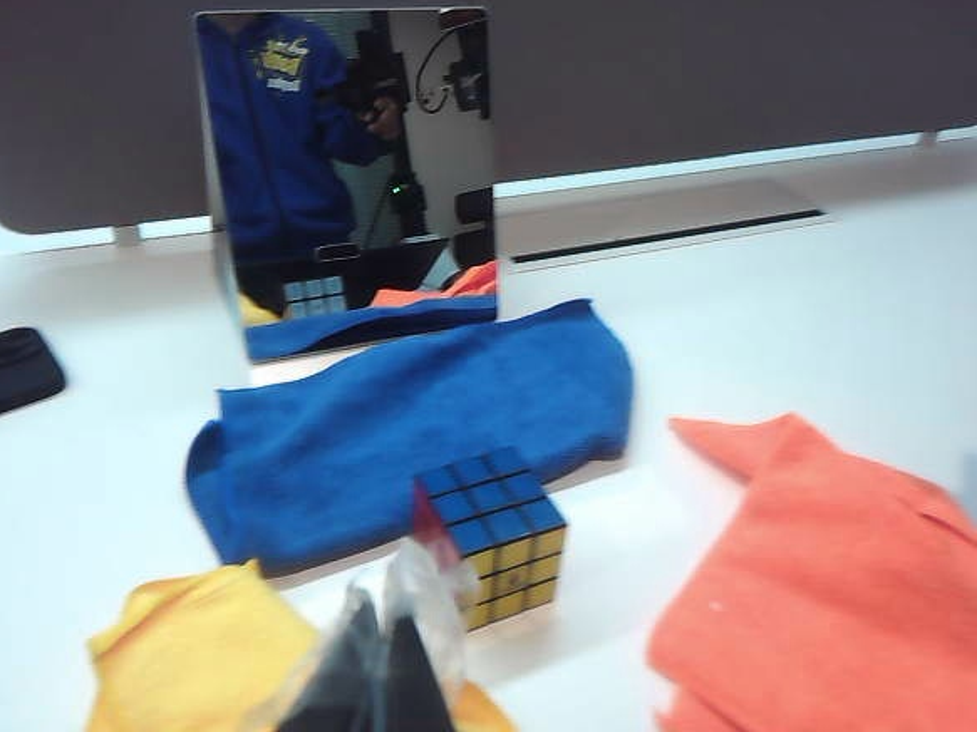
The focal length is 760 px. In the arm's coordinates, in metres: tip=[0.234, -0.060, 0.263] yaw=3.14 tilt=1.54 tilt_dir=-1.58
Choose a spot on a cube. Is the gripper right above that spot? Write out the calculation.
Cube: pixel (491, 536)
Spot straight below the gripper: below the image
Error right in the image ≈ 0.027 m
Error up in the image ≈ 0.191 m
Image right, in the arm's axes = (cos(yaw), sin(yaw)) = (cos(3.14), sin(3.14)) = (-1.000, 0.002)
Image up, in the arm's axes = (-sin(yaw), cos(yaw)) = (-0.002, -1.000)
Move = error right × image right + error up × image up = 0.027 × (-1.000, 0.002) + 0.191 × (-0.002, -1.000) = (-0.027, -0.191) m
New position = tip + move = (0.234, -0.060) + (-0.027, -0.191) = (0.207, -0.251) m
Distance to move = √((-0.027)² + (-0.191)²) = 0.193 m
Lined up (within 0.02 m)? 0.193 ≥ 0.02, so no
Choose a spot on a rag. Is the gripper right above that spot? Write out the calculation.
Rag: pixel (409, 421)
Spot straight below the gripper: below the image
Error right in the image ≈ -0.020 m
Error up in the image ≈ 0.330 m
Image right, in the arm's axes = (cos(yaw), sin(yaw)) = (cos(3.14), sin(3.14)) = (-1.000, 0.002)
Image up, in the arm's axes = (-sin(yaw), cos(yaw)) = (-0.002, -1.000)
Move = error right × image right + error up × image up = -0.020 × (-1.000, 0.002) + 0.330 × (-0.002, -1.000) = (0.019, -0.330) m
New position = tip + move = (0.234, -0.060) + (0.019, -0.330) = (0.253, -0.390) m
Distance to move = √(0.019² + (-0.330)²) = 0.331 m
Lined up (within 0.02 m)? 0.331 ≥ 0.02, so no
